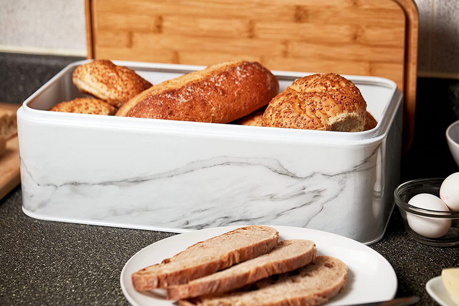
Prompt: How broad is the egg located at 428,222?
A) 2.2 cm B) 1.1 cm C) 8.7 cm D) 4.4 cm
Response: D

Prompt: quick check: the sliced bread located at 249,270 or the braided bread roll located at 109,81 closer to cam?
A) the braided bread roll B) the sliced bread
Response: B

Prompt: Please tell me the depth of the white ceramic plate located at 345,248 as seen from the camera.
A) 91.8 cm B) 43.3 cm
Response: A

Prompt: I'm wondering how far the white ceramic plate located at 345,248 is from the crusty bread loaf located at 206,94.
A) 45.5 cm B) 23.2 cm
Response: B

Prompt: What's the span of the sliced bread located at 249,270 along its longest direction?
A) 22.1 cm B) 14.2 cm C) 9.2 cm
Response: B

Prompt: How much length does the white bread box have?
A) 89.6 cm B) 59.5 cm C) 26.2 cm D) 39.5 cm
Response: D

